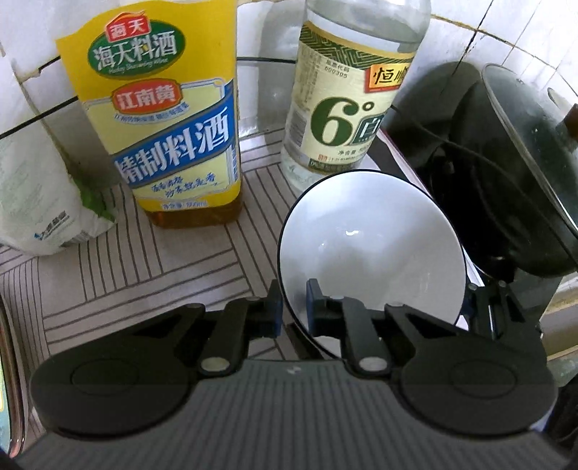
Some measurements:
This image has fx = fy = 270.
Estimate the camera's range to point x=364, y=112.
5.5 inches
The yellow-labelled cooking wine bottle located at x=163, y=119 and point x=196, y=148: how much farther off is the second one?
0.9 inches
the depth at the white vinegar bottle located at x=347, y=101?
5.3 inches
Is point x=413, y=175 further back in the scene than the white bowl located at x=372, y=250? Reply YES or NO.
YES
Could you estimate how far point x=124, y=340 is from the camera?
2.5 inches
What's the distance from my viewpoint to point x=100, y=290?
6.6 inches
